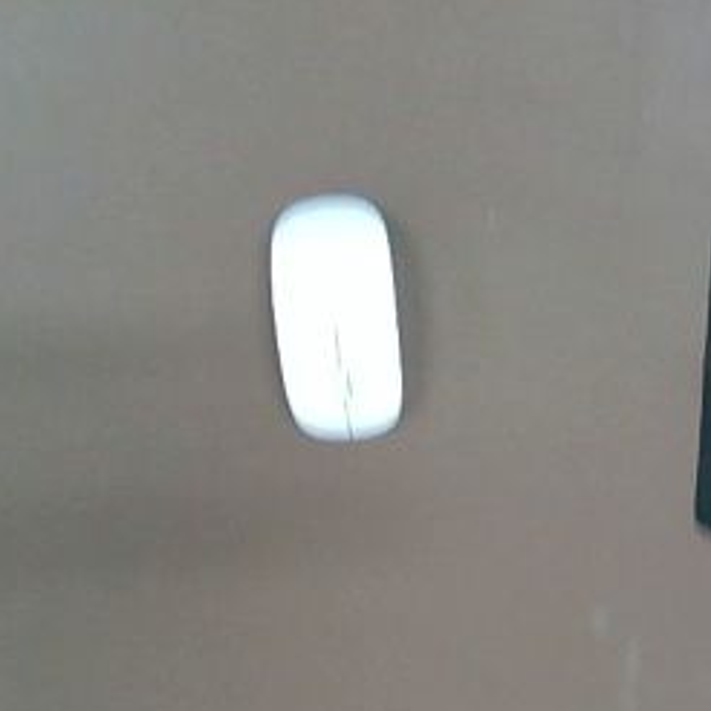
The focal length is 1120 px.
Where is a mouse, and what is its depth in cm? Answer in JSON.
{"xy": [328, 247], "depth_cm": 53.8}
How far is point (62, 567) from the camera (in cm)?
57.1
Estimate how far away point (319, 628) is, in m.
0.577
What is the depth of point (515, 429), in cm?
56.1
